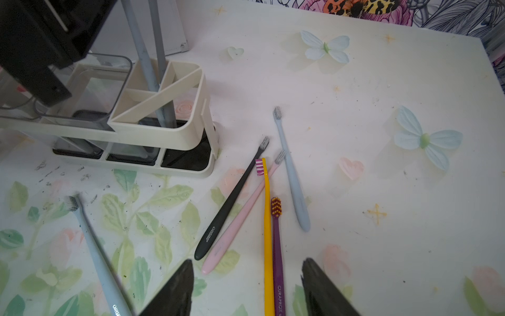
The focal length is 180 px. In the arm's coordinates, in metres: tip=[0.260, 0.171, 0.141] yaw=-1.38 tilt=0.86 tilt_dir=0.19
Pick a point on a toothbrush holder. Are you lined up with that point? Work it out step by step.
Toothbrush holder: at (153, 133)
Going straight down, the gripper lands at: (247, 254)
Gap right in the image ≈ -0.086 m
Gap up in the image ≈ 0.096 m
Image right, in the arm's axes = (cos(yaw), sin(yaw)) = (cos(-1.38), sin(-1.38)) = (0.190, -0.982)
Image up, in the arm's axes = (-sin(yaw), cos(yaw)) = (0.982, 0.190)
Move = gap right × image right + gap up × image up = -0.086 × (0.190, -0.982) + 0.096 × (0.982, 0.190) = (0.078, 0.103) m
Target = tip + move = (0.260, 0.171) + (0.078, 0.103) = (0.338, 0.274) m
Distance to move = √(0.078² + 0.103²) = 0.129 m
Lined up (within 0.02 m)? 0.129 ≥ 0.02, so no
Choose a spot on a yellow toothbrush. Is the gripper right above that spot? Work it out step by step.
Yellow toothbrush: at (267, 232)
Going straight down, the gripper lands at: (247, 254)
Gap right in the image ≈ 0.025 m
Gap up in the image ≈ 0.024 m
Image right, in the arm's axes = (cos(yaw), sin(yaw)) = (cos(-1.38), sin(-1.38)) = (0.190, -0.982)
Image up, in the arm's axes = (-sin(yaw), cos(yaw)) = (0.982, 0.190)
Move = gap right × image right + gap up × image up = 0.025 × (0.190, -0.982) + 0.024 × (0.982, 0.190) = (0.028, -0.020) m
Target = tip + move = (0.260, 0.171) + (0.028, -0.020) = (0.288, 0.151) m
Distance to move = √(0.028² + (-0.020)²) = 0.034 m
Lined up (within 0.02 m)? 0.034 ≥ 0.02, so no
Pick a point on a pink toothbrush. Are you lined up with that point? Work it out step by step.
Pink toothbrush: at (243, 213)
Going straight down, the gripper lands at: (247, 254)
Gap right in the image ≈ -0.005 m
Gap up in the image ≈ 0.046 m
Image right, in the arm's axes = (cos(yaw), sin(yaw)) = (cos(-1.38), sin(-1.38)) = (0.190, -0.982)
Image up, in the arm's axes = (-sin(yaw), cos(yaw)) = (0.982, 0.190)
Move = gap right × image right + gap up × image up = -0.005 × (0.190, -0.982) + 0.046 × (0.982, 0.190) = (0.044, 0.014) m
Target = tip + move = (0.260, 0.171) + (0.044, 0.014) = (0.304, 0.185) m
Distance to move = √(0.044² + 0.014²) = 0.046 m
Lined up (within 0.02 m)? 0.046 ≥ 0.02, so no
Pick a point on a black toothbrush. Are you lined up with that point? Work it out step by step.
Black toothbrush: at (224, 213)
Going straight down, the gripper lands at: (247, 254)
Gap right in the image ≈ -0.031 m
Gap up in the image ≈ 0.045 m
Image right, in the arm's axes = (cos(yaw), sin(yaw)) = (cos(-1.38), sin(-1.38)) = (0.190, -0.982)
Image up, in the arm's axes = (-sin(yaw), cos(yaw)) = (0.982, 0.190)
Move = gap right × image right + gap up × image up = -0.031 × (0.190, -0.982) + 0.045 × (0.982, 0.190) = (0.038, 0.039) m
Target = tip + move = (0.260, 0.171) + (0.038, 0.039) = (0.298, 0.210) m
Distance to move = √(0.038² + 0.039²) = 0.054 m
Lined up (within 0.02 m)? 0.054 ≥ 0.02, so no
